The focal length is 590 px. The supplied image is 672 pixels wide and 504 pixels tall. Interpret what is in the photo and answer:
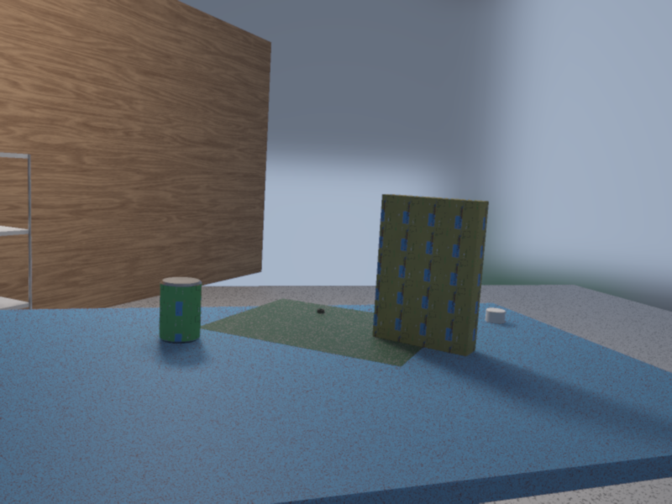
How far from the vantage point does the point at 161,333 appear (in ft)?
3.504

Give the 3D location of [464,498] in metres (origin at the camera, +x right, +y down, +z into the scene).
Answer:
(0.138, 0.265, 0.634)

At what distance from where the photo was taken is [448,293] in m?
1.095

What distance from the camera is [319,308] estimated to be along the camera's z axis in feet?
4.497

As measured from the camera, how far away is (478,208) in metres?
1.053

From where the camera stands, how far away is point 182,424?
0.730m

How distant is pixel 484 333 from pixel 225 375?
0.599 meters

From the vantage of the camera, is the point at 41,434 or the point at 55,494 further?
the point at 41,434

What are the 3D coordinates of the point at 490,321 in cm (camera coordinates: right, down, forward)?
(35.6, 16.0, 136.4)

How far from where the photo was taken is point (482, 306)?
1.551 metres

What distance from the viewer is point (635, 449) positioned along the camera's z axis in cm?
73.3

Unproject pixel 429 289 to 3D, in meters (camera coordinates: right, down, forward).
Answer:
(0.177, 0.071, 1.114)

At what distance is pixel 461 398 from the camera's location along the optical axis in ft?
2.867

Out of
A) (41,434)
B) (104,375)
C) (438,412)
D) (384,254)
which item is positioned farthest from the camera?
(384,254)

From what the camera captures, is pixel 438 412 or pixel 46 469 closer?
pixel 46 469

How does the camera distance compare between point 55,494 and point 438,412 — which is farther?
point 438,412

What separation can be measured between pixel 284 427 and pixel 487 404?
30.8 centimetres

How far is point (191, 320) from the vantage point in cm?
106.5

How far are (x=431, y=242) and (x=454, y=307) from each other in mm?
127

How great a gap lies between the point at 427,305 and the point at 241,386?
412 mm

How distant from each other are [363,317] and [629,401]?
591 millimetres

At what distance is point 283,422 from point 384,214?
52.0 cm

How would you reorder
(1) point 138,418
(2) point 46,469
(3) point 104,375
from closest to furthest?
(2) point 46,469, (1) point 138,418, (3) point 104,375
